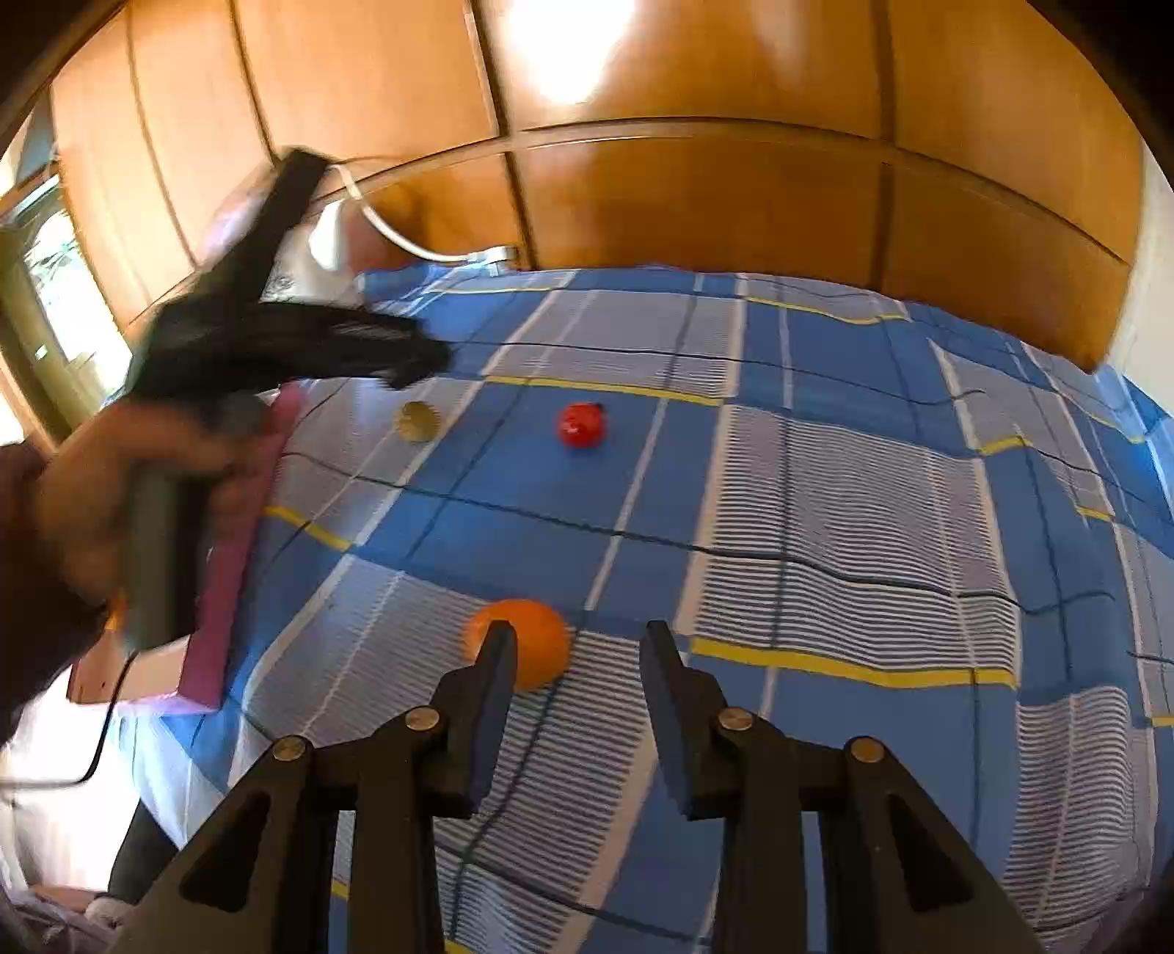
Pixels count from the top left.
If fog creeps into the image from the bottom edge, which of the small red cherry tomato located at 580,422 or the orange located at 544,643 is swallowed first?
the orange
Rotate this image 180 degrees: would the orange located at 544,643 then appear higher than the small red cherry tomato located at 580,422?
yes
To focus on the orange located at 544,643 instead of the small red cherry tomato located at 580,422, should a photographer set the lens farther or nearer?
nearer
Sorting items by how far they are from the camera, closest first, does the orange located at 544,643 come after the small red cherry tomato located at 580,422?
no
